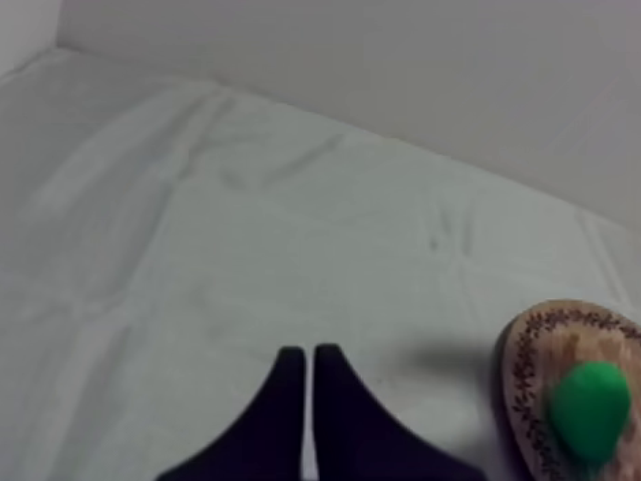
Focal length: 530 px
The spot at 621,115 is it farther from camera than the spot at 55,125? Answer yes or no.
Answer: yes
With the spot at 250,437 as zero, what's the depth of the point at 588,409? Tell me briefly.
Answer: by 240 millimetres
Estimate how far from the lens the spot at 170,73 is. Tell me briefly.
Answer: I'd estimate 657 millimetres.
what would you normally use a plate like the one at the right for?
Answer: holding or serving food
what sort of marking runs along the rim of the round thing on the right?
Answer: there's a dark, mottled decorative pattern along its rim.
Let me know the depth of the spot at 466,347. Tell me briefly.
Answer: The camera is 418 millimetres from the spot at 466,347.
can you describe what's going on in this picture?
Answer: a mostly empty surface covered in pale cloth sits in front of a plain grey wall. the dark tips of a gripper poke in at the bottom, and a round plate-like thing with a rounded green item on it is partly cut off at the right.
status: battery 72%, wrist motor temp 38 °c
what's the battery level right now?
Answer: the battery is at 72%.
